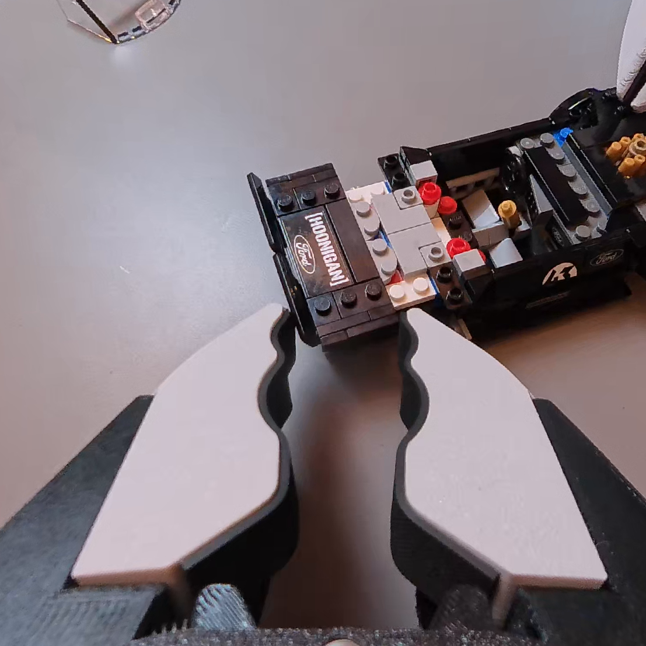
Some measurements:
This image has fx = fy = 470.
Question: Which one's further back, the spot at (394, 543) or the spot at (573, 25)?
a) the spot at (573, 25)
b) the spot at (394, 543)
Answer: a)

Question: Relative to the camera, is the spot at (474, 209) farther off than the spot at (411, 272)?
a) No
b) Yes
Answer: b)

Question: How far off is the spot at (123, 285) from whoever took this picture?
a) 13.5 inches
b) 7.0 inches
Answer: b)

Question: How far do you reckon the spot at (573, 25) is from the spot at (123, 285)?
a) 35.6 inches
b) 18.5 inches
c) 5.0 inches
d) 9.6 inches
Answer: d)

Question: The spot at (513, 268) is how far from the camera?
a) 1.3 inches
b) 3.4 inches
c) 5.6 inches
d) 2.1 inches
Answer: c)

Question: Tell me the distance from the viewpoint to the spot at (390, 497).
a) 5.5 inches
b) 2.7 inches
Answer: a)

